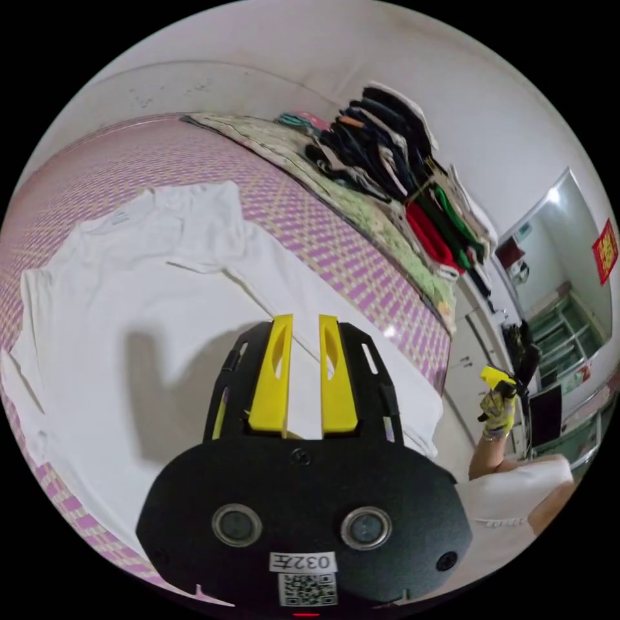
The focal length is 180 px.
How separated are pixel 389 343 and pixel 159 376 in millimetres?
335

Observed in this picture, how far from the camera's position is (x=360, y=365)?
8.4 cm

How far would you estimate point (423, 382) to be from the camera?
11.84 inches

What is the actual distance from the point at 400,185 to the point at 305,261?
2.244 ft

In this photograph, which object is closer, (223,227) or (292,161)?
(223,227)

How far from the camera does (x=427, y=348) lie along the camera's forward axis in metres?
0.36

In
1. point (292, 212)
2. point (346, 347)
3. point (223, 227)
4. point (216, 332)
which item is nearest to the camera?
point (346, 347)

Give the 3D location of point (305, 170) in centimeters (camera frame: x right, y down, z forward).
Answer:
(-2.4, -49.1, 49.5)

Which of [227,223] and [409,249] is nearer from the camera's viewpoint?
[227,223]

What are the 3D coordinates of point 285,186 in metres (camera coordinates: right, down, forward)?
(-0.078, -0.380, 0.450)

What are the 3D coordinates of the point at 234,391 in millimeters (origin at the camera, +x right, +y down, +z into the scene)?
(-34, 32, 71)

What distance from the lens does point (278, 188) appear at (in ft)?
1.39

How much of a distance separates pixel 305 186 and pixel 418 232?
1.250 feet

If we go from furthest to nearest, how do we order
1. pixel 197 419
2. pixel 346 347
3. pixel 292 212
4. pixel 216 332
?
1. pixel 292 212
2. pixel 216 332
3. pixel 197 419
4. pixel 346 347

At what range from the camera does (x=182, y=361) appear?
0.15 m

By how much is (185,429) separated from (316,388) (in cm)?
14.4

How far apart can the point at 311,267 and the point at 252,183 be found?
317 mm

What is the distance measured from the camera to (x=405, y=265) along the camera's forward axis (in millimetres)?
455

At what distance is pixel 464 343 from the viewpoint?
3.610 ft

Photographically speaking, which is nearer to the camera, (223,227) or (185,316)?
(185,316)

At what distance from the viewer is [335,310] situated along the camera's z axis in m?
0.28

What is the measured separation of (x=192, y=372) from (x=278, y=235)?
0.27 meters

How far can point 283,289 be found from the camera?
0.24m
